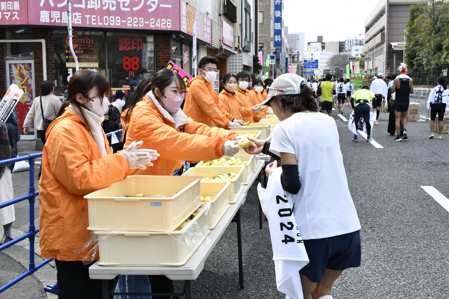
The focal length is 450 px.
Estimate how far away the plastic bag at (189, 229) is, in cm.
291.0
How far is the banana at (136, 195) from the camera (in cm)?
317.2
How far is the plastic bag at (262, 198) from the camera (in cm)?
307.2
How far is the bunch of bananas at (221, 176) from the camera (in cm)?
455.1
